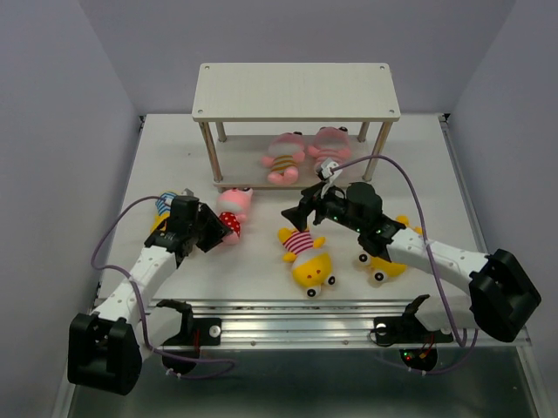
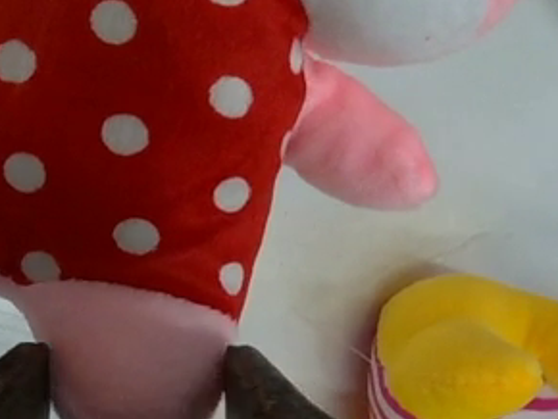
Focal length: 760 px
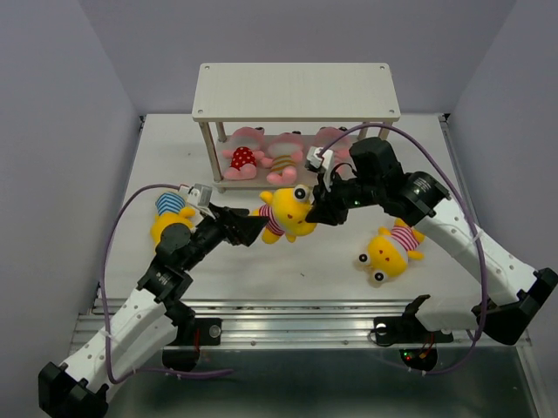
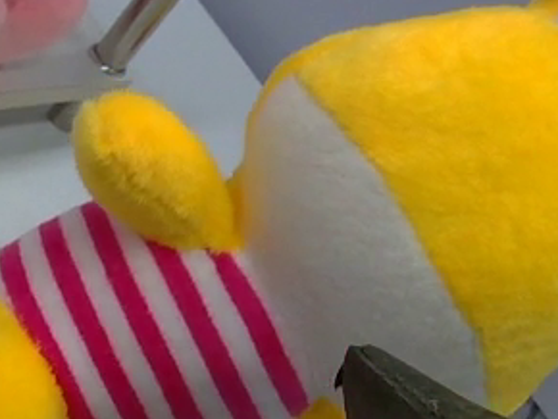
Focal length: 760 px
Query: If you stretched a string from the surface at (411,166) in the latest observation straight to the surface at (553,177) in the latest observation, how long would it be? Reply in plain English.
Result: As the crow flies, the surface at (411,166) in the latest observation to the surface at (553,177) in the latest observation is 1.1 inches.
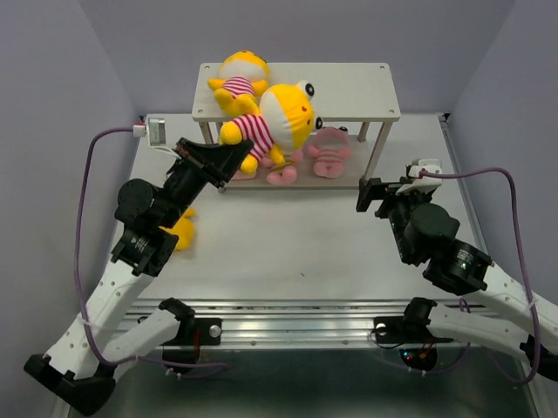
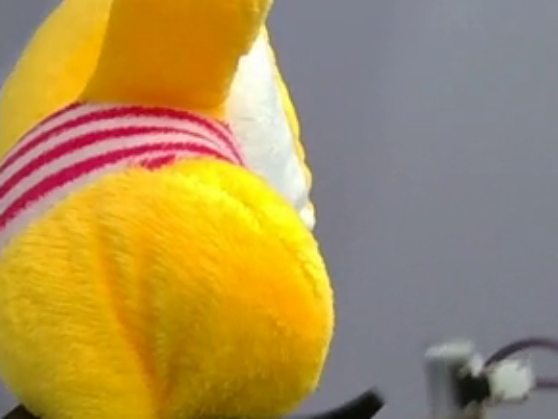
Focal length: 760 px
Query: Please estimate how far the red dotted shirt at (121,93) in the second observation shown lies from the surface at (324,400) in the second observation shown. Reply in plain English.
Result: As the crow flies, the red dotted shirt at (121,93) in the second observation shown to the surface at (324,400) in the second observation shown is 8.7 inches.
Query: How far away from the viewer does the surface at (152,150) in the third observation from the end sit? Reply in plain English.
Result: In camera coordinates, the surface at (152,150) in the third observation from the end has a depth of 5.9 inches.
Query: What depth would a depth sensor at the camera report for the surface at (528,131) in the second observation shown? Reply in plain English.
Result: The surface at (528,131) in the second observation shown is at a depth of 14.1 inches.
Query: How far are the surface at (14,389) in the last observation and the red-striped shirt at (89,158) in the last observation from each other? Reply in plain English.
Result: Between the surface at (14,389) in the last observation and the red-striped shirt at (89,158) in the last observation, the distance is 1.4 inches.
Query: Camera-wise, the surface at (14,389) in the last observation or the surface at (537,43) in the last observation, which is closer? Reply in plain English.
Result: Between the surface at (14,389) in the last observation and the surface at (537,43) in the last observation, the one more in the foreground is the surface at (14,389) in the last observation.
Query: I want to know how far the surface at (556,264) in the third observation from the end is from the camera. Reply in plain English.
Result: The z-distance from the camera to the surface at (556,264) in the third observation from the end is 6.1 inches.
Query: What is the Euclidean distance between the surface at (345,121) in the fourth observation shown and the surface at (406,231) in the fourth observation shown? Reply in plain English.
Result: The Euclidean distance from the surface at (345,121) in the fourth observation shown to the surface at (406,231) in the fourth observation shown measures 1.0 inches.
